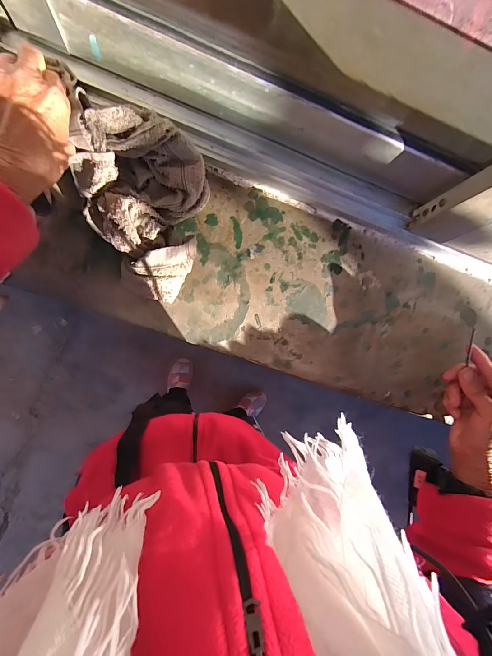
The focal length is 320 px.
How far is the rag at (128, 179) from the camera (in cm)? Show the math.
Opposite edges: (47, 58), (172, 302)
Real size ≈ 27.8 cm
Size in the image = √((172 - 47)² + (302 - 58)²) = 274 px
Distance from the camera = focal length · real size / size in the image = 320 · 27.8 / 274 = 32.5 cm
